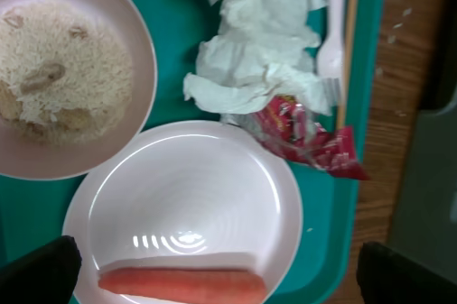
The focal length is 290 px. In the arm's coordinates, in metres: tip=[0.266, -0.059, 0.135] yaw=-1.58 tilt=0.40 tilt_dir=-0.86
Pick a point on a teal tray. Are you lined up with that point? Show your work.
Teal tray: at (13, 209)
Spot straight below the gripper: (164, 158)
Offset right in the picture ≈ -0.106 m
Offset up in the picture ≈ -0.033 m
Picture right, in the arm's axes = (cos(yaw), sin(yaw)) = (cos(-1.58), sin(-1.58)) = (-0.009, -1.000)
Picture up, in the arm's axes = (-sin(yaw), cos(yaw)) = (1.000, -0.009)
Move = offset right × picture right + offset up × picture up = -0.106 × (-0.009, -1.000) + (-0.033) × (1.000, -0.009) = (-0.032, 0.106) m
Target = tip + move = (0.266, -0.059) + (-0.032, 0.106) = (0.234, 0.047) m
Length of the move = √((-0.032)² + 0.106²) = 0.111 m
Lined up (within 0.02 m)? 0.111 ≥ 0.02, so no
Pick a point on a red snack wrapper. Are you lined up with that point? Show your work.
Red snack wrapper: at (293, 137)
Spot straight below the gripper: (164, 158)
Offset right in the picture ≈ 0.094 m
Offset up in the picture ≈ 0.018 m
Picture right, in the arm's axes = (cos(yaw), sin(yaw)) = (cos(-1.58), sin(-1.58)) = (-0.009, -1.000)
Picture up, in the arm's axes = (-sin(yaw), cos(yaw)) = (1.000, -0.009)
Move = offset right × picture right + offset up × picture up = 0.094 × (-0.009, -1.000) + 0.018 × (1.000, -0.009) = (0.017, -0.094) m
Target = tip + move = (0.266, -0.059) + (0.017, -0.094) = (0.283, -0.153) m
Length of the move = √(0.017² + (-0.094)²) = 0.096 m
Lined up (within 0.02 m)? 0.096 ≥ 0.02, so no
